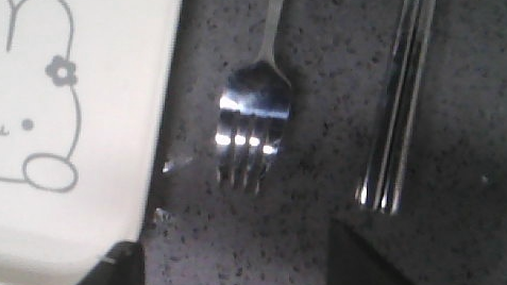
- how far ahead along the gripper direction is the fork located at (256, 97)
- 87 mm
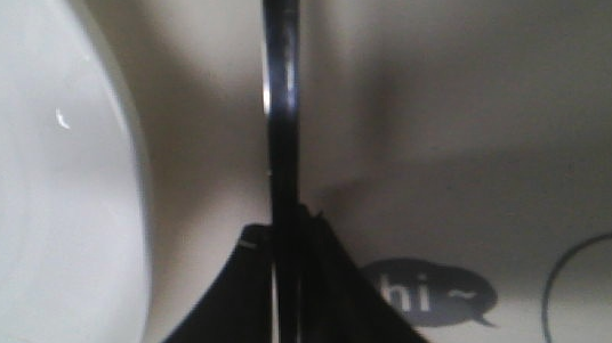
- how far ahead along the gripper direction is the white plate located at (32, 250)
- 25 mm
